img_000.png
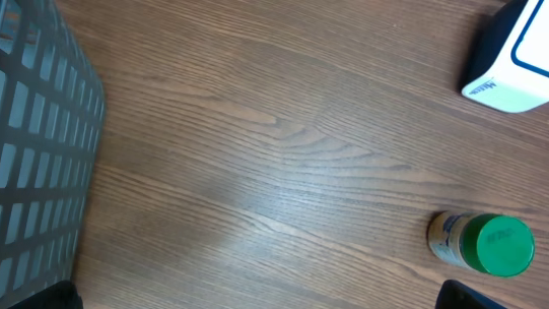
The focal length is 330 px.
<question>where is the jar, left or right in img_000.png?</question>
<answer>right</answer>
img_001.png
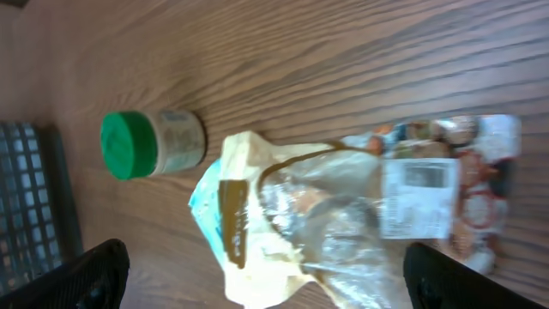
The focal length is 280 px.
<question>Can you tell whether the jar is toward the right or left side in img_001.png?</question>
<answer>left</answer>
